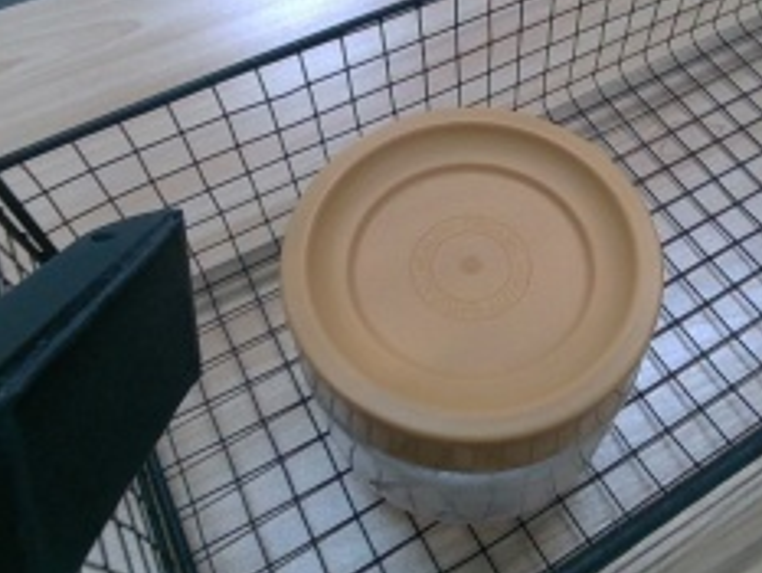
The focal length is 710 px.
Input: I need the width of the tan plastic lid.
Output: Roughly 7.4 cm
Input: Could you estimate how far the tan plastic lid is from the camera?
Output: Roughly 15.3 cm
